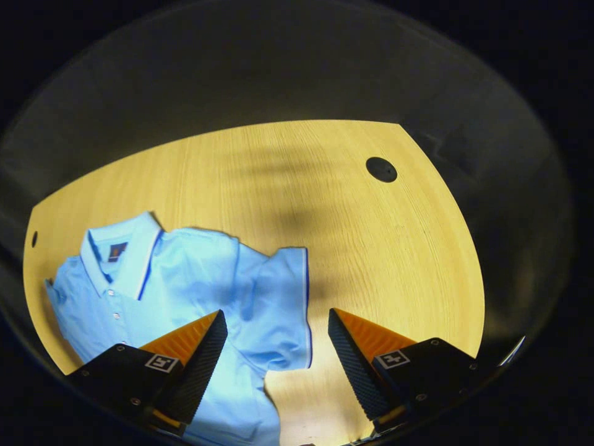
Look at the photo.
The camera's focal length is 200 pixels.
**Question:** Which is at less depth: the spot at pixel x=262, y=194 or the light blue shirt at pixel x=197, y=291?
**Answer:** light blue shirt at pixel x=197, y=291

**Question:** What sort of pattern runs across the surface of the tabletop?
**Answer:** Fine wood grain

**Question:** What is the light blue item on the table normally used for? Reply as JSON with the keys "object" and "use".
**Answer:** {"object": "shirt", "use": "worn as clothing on the upper body"}

**Question:** Find which of the spot at pixel x=325, y=119 and the spot at pixel x=133, y=102 lies farther from the camera.
**Answer:** spot at pixel x=325, y=119

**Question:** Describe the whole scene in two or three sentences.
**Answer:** A light blue collared shirt lies on a pale wooden tabletop with dark round holes near its edges. Two black and orange gripper fingers reach in from the bottom of the view. A dark curved border surrounds the scene.

**Question:** Of the spot at pixel x=231, y=360 and the wooden table at pixel x=370, y=247, which has the smaller depth?
**Answer:** spot at pixel x=231, y=360

**Question:** What is the depth value of the spot at pixel x=370, y=158? Use mm.
**Answer:** 292

